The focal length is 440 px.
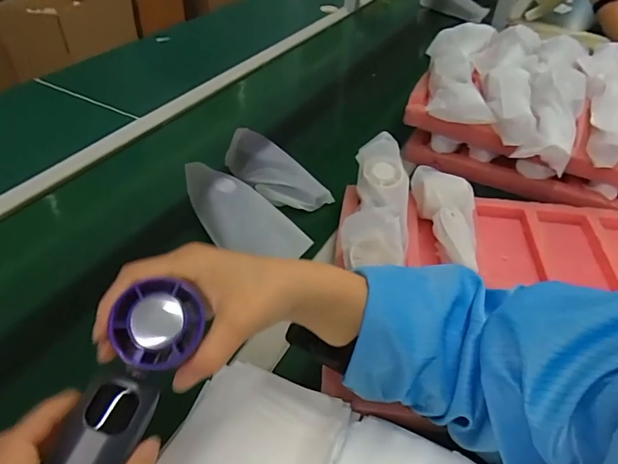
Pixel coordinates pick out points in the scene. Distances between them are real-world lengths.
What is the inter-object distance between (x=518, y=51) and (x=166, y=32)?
2.502 ft

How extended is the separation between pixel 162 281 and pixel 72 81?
2.438 feet

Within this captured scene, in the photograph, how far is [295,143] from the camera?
147.4 cm

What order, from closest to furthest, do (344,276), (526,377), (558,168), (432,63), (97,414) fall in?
(97,414), (526,377), (344,276), (558,168), (432,63)

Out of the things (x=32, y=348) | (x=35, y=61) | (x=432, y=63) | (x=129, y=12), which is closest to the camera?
(x=32, y=348)

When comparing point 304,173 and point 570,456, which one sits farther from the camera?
point 304,173

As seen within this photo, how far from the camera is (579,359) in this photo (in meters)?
0.275

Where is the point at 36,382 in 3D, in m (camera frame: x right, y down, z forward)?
(-0.293, 0.161, 0.471)

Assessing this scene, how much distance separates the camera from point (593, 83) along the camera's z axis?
654 millimetres

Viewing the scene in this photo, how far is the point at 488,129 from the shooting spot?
62.9 centimetres

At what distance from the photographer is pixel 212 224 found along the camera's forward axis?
0.570m

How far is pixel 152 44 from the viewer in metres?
1.010

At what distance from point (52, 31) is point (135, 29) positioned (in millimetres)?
622

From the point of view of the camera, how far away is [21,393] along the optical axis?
0.459 meters

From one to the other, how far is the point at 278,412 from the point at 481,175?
0.482 m

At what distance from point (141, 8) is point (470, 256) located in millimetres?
2423

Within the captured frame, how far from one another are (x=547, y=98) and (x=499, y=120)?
93 millimetres

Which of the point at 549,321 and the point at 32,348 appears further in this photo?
the point at 32,348

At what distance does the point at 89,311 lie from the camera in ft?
1.695

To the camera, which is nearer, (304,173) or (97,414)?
(97,414)

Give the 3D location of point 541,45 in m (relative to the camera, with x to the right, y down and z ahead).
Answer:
(0.397, -0.318, 0.751)

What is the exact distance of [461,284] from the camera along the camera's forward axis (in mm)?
382

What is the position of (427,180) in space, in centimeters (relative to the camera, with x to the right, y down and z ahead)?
(15.7, -6.9, 58.0)
